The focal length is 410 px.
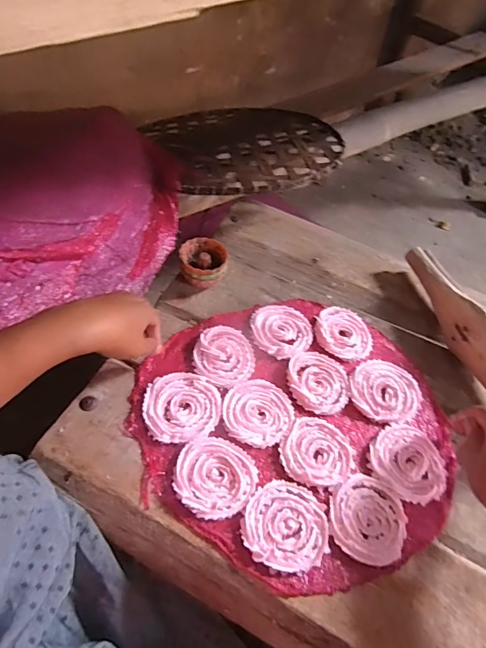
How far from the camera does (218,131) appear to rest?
0.77 meters

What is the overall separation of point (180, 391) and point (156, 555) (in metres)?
0.16

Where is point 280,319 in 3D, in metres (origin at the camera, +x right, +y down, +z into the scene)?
(0.048, -0.006, 0.522)

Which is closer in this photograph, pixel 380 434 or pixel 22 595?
pixel 22 595

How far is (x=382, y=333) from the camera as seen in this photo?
1.781ft

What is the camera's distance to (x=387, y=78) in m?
1.00

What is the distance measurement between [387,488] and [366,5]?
1465 millimetres

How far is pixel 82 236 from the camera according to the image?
459 millimetres

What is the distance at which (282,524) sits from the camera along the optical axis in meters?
0.38

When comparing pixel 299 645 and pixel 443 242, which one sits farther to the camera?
pixel 443 242

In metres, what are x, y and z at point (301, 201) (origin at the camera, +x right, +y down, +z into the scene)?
(0.175, -0.366, 1.219)

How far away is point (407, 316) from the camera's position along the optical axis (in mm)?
574

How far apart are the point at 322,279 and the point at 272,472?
0.957 feet

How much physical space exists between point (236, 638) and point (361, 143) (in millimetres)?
805

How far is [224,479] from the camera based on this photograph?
0.40 metres

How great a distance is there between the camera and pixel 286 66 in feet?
3.89

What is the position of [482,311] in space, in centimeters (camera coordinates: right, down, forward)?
(29.1, -1.5, 49.3)

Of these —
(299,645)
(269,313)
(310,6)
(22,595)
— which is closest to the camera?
(22,595)

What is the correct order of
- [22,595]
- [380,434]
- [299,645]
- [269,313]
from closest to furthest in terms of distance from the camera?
[22,595] < [299,645] < [380,434] < [269,313]

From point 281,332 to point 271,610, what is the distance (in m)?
0.29

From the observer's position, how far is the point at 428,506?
0.41 m

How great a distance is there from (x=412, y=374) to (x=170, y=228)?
1.196 ft

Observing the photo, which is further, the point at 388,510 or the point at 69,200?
the point at 69,200
